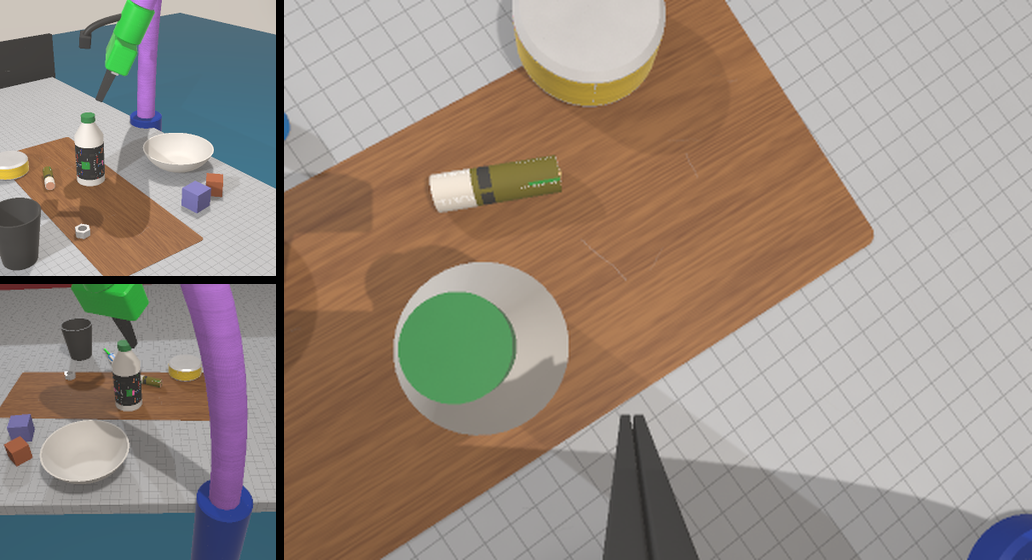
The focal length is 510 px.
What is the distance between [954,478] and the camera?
321 millimetres

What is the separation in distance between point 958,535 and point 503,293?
312mm

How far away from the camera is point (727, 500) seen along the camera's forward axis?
292 millimetres

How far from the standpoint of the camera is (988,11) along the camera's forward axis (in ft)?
1.21

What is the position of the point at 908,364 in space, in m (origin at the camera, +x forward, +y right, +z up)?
(0.325, 0.150, -0.052)

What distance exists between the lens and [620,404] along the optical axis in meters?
0.29

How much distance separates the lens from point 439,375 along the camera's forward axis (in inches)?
5.01

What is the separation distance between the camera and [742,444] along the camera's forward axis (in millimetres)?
298

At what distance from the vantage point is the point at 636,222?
303mm

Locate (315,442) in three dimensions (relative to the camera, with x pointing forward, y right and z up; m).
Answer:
(0.252, -0.185, -0.088)

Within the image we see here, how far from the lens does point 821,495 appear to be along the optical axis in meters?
0.30

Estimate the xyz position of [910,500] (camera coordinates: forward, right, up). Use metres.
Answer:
(0.314, 0.147, -0.132)

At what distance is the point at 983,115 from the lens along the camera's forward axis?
35.9 centimetres
